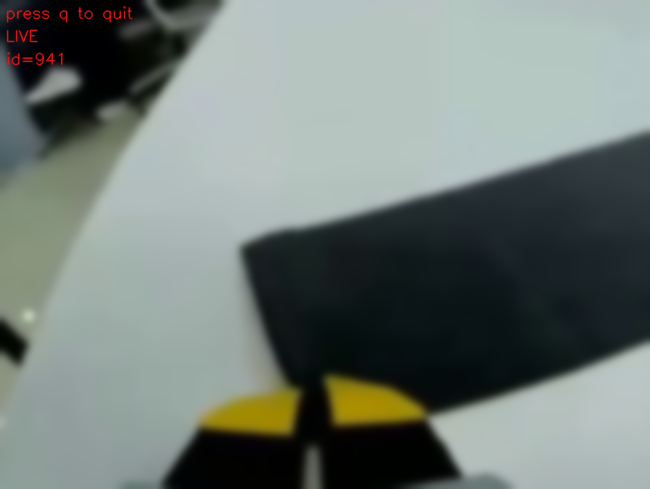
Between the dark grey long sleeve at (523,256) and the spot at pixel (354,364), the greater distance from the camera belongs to the dark grey long sleeve at (523,256).
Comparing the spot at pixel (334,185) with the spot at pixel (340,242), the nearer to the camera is the spot at pixel (340,242).
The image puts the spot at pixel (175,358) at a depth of 5.7 inches.
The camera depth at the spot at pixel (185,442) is 4.8 inches.
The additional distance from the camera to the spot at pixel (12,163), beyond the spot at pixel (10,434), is 54.2 inches.
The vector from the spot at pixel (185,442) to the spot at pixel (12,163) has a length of 78.2 inches.
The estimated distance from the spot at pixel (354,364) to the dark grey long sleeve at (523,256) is 3.2 inches.
